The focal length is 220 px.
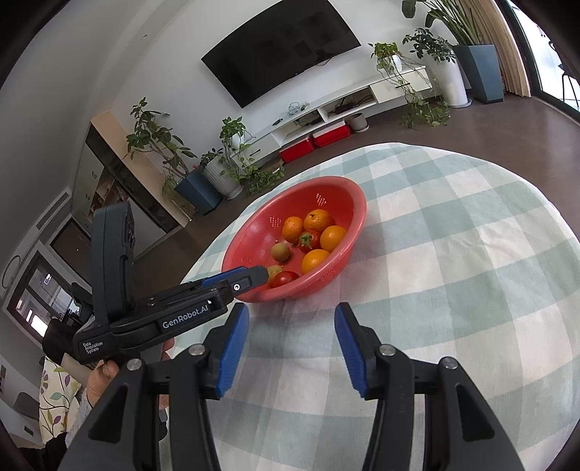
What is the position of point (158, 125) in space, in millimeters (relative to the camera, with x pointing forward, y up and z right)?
(2077, 1574, -1648)

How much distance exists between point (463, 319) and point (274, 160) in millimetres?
2395

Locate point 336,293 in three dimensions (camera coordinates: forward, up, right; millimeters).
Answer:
(228, -44, 48)

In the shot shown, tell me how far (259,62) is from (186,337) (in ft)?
7.394

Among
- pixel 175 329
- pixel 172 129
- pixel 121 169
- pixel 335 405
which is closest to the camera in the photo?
pixel 175 329

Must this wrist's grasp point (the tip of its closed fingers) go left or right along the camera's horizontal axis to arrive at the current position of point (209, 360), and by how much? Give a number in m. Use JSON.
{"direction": "left", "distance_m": 0.032}

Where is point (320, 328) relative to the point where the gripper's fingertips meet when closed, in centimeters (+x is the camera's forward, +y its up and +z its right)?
(7.8, -3.9, 2.8)

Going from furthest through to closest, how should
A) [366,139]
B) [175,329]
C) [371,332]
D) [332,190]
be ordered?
1. [366,139]
2. [332,190]
3. [175,329]
4. [371,332]

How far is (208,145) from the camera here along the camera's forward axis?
2248mm

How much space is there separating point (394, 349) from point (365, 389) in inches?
0.88

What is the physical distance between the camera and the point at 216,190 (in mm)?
2551

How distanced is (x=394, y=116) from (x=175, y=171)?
2.536m

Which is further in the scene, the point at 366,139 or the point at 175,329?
the point at 366,139

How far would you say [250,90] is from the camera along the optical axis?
5.697ft

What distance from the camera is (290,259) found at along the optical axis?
0.308 metres

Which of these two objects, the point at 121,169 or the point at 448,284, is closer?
the point at 448,284

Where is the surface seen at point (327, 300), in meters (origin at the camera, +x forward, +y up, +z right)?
(0.228, -0.051, 0.039)

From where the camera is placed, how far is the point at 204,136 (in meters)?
2.166

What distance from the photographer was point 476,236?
163 mm

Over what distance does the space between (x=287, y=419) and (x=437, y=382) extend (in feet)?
0.499

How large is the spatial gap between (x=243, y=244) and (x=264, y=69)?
2.118 m

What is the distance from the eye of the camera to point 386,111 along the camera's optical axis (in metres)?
1.728

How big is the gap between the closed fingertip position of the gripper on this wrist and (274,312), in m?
0.134

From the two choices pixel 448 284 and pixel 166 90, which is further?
pixel 166 90

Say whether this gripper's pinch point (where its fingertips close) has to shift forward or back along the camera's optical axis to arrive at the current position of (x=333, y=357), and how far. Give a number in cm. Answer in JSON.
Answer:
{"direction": "forward", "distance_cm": 4.9}

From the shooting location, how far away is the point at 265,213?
33.4cm

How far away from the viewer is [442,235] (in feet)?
0.629
